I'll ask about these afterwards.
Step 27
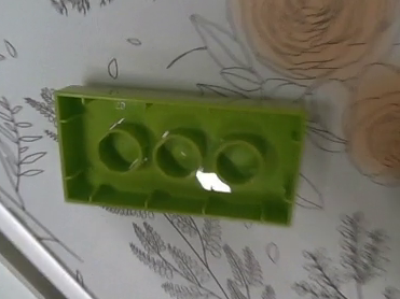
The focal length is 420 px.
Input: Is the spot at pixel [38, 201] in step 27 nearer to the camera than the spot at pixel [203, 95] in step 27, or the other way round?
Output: The spot at pixel [203, 95] in step 27.
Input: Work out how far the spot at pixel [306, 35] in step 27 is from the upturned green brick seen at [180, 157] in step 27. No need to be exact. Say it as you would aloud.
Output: Five centimetres.
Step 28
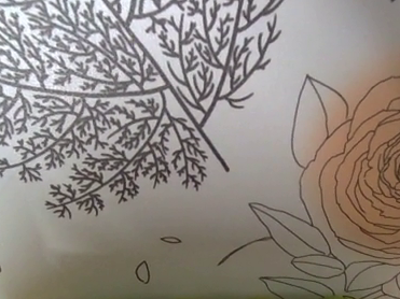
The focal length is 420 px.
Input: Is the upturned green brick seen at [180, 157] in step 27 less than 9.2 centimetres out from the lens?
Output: No.
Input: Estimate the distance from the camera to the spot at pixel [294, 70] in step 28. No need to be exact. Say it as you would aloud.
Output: Seven centimetres.
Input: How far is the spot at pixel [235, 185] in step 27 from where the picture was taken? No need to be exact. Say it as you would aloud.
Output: Eleven centimetres.
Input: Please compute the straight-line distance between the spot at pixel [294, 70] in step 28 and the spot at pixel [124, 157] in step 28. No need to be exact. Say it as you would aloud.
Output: Three centimetres.
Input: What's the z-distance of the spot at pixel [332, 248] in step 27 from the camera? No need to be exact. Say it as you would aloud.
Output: Thirteen centimetres.
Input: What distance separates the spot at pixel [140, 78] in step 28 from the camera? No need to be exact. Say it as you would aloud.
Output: Seven centimetres.
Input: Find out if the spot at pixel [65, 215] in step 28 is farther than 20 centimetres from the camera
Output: No.
